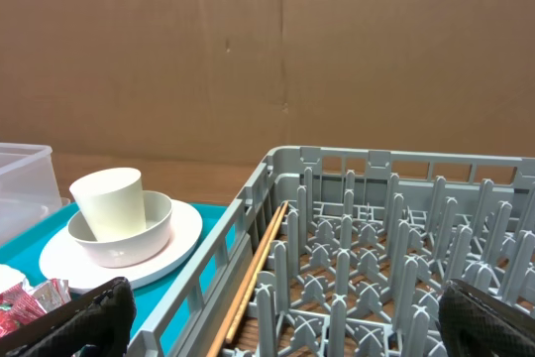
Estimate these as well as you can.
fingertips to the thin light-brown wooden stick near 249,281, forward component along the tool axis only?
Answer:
177mm
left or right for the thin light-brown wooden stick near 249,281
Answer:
left
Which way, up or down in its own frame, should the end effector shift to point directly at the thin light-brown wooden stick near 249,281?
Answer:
down
